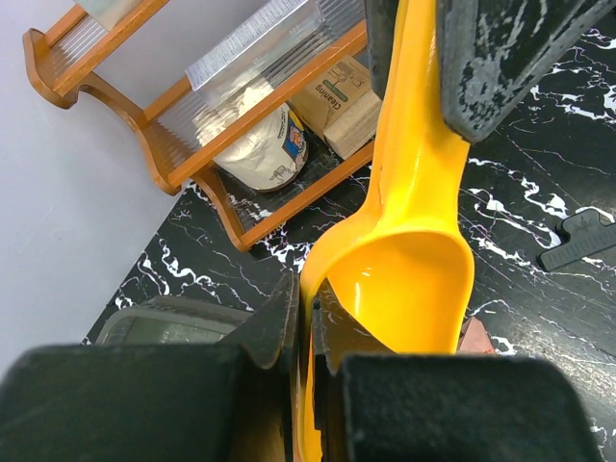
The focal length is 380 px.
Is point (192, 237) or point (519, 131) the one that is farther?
point (192, 237)

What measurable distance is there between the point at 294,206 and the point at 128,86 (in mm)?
262

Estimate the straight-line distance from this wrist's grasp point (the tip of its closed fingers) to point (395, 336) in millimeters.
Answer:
46

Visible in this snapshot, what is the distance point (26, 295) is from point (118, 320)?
192 millimetres

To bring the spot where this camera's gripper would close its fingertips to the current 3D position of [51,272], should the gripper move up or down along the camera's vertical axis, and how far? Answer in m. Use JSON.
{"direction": "down", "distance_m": 0.037}

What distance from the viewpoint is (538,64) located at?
0.08 meters

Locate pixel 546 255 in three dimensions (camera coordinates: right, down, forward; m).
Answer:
(0.249, 0.022, 0.392)

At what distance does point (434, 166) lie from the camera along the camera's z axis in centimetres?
10.5

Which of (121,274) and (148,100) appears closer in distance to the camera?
(148,100)

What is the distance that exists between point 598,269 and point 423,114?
392mm

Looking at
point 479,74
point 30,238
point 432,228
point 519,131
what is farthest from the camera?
point 30,238

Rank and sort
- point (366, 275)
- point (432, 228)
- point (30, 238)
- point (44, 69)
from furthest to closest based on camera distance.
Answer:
1. point (30, 238)
2. point (44, 69)
3. point (366, 275)
4. point (432, 228)

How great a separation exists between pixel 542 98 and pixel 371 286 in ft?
1.44

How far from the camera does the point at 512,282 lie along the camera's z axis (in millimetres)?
405

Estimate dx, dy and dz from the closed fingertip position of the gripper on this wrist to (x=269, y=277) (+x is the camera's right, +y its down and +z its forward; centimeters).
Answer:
(-5.5, 4.2, 38.1)

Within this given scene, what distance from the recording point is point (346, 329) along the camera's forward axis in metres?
0.09

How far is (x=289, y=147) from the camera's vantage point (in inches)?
19.24

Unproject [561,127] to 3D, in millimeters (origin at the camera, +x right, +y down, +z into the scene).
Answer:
(296, -125, 435)

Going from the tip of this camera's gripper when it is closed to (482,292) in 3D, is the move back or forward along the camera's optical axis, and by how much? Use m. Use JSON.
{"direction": "forward", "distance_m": 0.266}

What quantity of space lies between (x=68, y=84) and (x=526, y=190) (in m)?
0.49

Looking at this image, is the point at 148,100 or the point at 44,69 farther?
the point at 148,100

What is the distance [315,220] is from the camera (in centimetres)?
52.9

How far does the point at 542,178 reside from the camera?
1.399 feet

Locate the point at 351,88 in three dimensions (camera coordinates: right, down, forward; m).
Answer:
(0.055, -0.189, 0.482)

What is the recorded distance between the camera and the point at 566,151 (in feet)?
1.40

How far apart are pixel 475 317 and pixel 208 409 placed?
424 millimetres

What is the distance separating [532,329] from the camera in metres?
0.39
